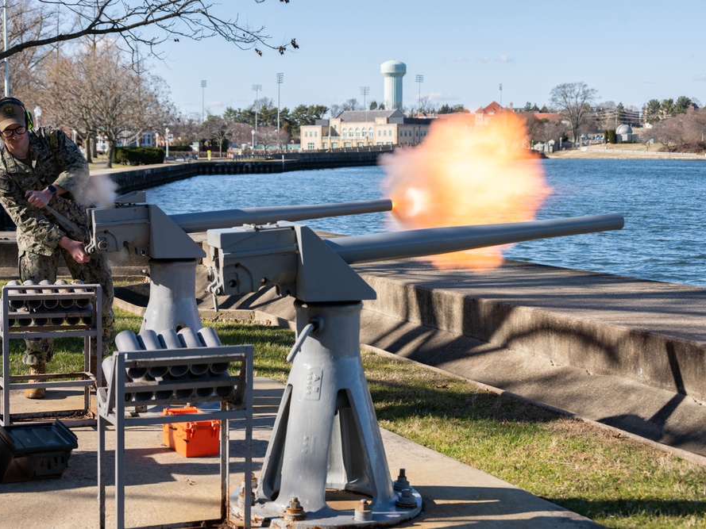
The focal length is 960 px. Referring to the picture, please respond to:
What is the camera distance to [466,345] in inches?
370

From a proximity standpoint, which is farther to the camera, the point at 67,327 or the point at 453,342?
the point at 453,342

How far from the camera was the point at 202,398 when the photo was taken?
4.33 m

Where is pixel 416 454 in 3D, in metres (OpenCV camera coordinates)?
(0.39, 1.18, 5.94)

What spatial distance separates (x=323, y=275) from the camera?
4530 millimetres

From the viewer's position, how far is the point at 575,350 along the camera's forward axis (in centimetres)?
814

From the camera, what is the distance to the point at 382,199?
944cm

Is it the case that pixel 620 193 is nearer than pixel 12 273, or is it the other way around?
pixel 12 273

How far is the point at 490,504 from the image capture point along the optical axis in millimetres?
4993

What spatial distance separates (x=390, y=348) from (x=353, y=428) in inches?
207

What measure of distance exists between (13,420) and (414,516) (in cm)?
309

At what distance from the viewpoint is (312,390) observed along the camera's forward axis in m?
4.67

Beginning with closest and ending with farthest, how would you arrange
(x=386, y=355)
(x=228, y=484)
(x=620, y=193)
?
(x=228, y=484) < (x=386, y=355) < (x=620, y=193)

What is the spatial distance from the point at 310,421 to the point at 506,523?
108 cm

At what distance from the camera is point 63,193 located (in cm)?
703

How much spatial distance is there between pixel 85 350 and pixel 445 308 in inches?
165

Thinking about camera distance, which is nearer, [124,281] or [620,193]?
[124,281]

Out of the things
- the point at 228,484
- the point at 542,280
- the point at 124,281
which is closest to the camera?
the point at 228,484

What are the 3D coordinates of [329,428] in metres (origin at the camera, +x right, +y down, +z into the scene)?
(-0.11, 0.80, 4.66)

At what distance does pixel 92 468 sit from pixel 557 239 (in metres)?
28.4

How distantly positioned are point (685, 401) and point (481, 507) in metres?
2.65

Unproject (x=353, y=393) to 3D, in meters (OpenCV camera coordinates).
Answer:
(0.00, 0.63, 4.70)

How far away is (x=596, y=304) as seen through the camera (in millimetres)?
9240
